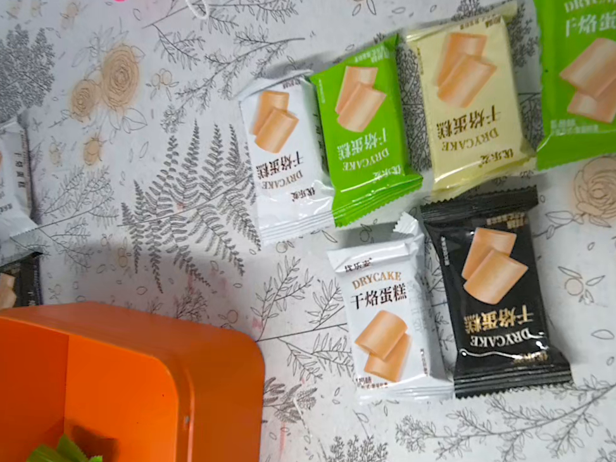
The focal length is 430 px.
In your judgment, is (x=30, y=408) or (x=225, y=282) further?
(x=30, y=408)

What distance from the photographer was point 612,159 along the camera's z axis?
16.4 cm

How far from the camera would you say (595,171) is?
6.62 inches

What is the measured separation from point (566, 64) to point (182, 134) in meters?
0.242

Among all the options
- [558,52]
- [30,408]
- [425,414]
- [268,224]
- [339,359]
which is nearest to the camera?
[558,52]

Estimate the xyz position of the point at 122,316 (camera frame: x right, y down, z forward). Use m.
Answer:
(-0.117, 0.053, 0.314)

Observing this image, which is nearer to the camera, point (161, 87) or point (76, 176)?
point (161, 87)

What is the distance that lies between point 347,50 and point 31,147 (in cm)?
29.3

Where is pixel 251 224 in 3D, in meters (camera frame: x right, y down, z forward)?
(-0.031, -0.003, 0.280)

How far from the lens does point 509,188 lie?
19.0 centimetres

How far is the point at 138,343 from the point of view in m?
0.252

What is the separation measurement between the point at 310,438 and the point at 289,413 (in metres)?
0.019

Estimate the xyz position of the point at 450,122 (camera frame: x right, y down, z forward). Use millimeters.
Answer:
(68, -48, 194)

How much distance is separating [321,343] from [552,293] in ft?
0.425

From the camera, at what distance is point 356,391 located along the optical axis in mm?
233

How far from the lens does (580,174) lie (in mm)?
172

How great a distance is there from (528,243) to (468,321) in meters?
0.043

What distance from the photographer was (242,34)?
0.289 meters

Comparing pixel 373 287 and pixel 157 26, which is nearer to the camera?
pixel 373 287

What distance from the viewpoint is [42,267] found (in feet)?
1.314

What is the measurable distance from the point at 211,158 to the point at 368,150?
12.3cm

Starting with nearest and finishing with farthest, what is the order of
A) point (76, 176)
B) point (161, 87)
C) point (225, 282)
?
point (225, 282), point (161, 87), point (76, 176)

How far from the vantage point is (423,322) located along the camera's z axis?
19.7 centimetres
